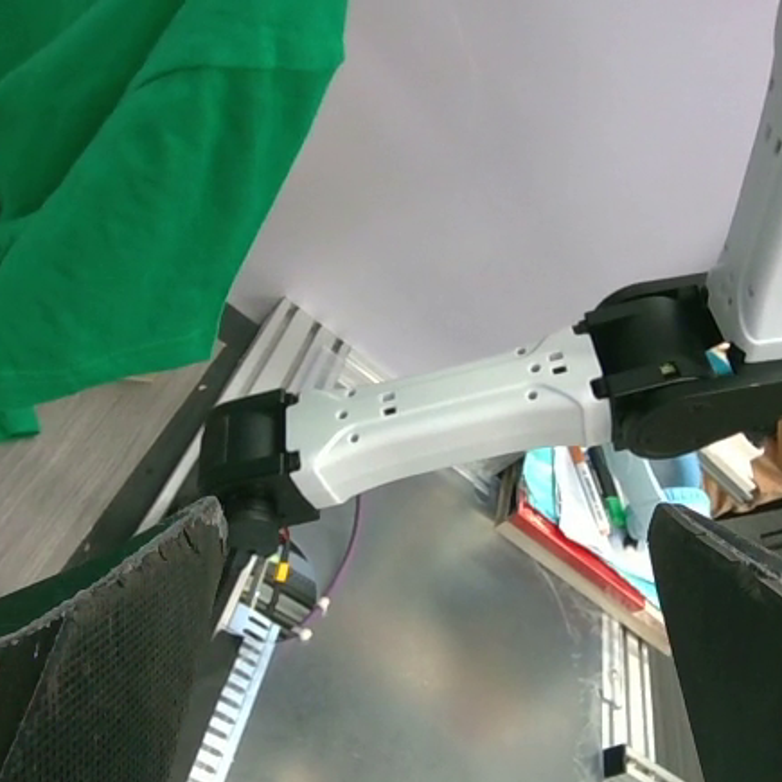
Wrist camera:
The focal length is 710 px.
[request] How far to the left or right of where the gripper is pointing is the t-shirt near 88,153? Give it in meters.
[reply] Left: 0.130 m
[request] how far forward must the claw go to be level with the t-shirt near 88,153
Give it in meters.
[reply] Roughly 0.160 m
